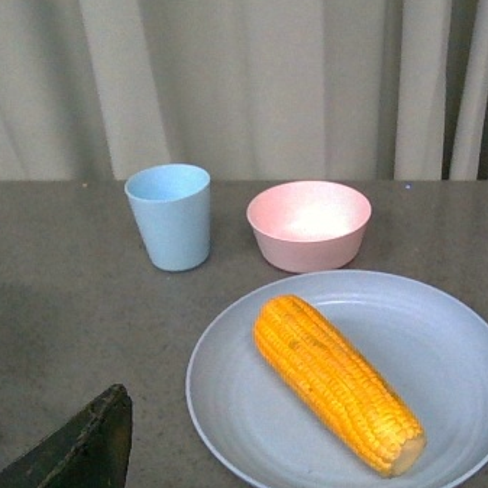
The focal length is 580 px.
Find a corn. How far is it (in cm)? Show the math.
Position in the image: (299, 342)
Edge pixels: (312, 409), (364, 359)
Span in pixels = √((364 − 312)² + (409 − 359)²) = 72 px
True span ≈ 4.7 cm
Depth = focal length × true span / span in pixels = 580 × 4.7 / 72 = 37.9 cm
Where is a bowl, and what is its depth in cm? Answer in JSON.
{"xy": [309, 225], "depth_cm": 60.1}
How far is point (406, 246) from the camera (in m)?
0.588
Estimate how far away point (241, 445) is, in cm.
36.9
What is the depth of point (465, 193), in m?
0.690
